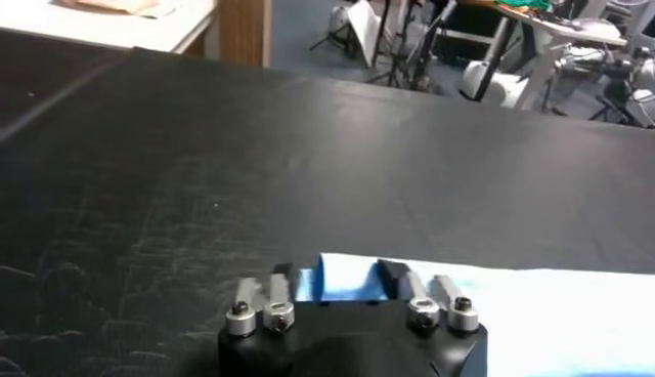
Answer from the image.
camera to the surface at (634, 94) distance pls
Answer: The surface at (634, 94) sits about 158.1 centimeters away.
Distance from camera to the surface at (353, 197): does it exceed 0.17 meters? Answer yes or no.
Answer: Yes.
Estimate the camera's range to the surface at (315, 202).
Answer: Roughly 28.3 centimeters from the viewpoint.
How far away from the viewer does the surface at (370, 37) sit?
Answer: The camera is 305.0 centimeters from the surface at (370, 37).
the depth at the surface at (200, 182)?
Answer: Maybe 27.5 centimeters.
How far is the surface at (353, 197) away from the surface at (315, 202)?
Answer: I'd say 3.6 centimeters.
